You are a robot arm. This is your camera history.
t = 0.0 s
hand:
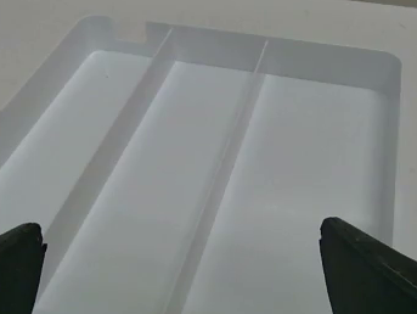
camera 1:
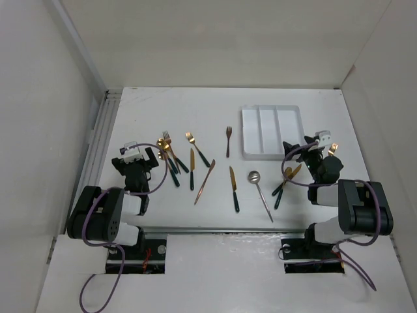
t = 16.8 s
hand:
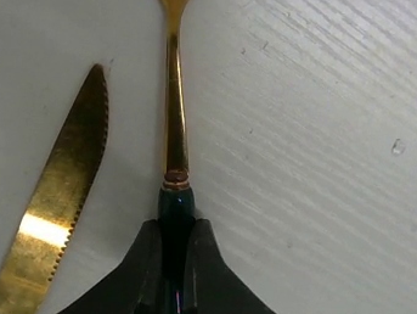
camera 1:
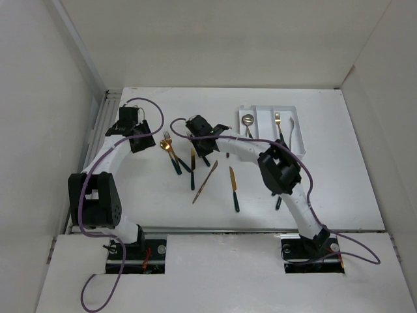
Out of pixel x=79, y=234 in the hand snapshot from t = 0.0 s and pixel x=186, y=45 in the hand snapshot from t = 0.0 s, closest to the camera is pixel x=79, y=234 in the hand snapshot from t = 0.0 s.
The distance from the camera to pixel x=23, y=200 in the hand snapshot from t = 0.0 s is 31.4 cm.
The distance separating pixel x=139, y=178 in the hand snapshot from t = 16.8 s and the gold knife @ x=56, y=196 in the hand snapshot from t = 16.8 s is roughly 2.6 cm.
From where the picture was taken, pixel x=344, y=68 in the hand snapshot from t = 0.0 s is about 37.8 cm away.
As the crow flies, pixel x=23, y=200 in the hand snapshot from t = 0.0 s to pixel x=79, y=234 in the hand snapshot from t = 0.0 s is 5.1 cm.
